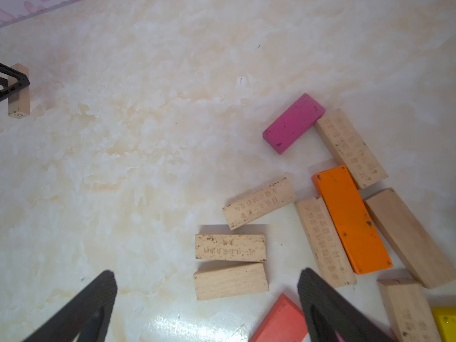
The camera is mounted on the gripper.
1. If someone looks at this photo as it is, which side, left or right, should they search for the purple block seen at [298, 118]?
Right
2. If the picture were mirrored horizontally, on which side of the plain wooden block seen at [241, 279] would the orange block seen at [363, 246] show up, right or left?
Left
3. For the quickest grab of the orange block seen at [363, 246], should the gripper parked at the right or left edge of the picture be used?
Right
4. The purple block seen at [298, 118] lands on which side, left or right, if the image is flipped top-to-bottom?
Right
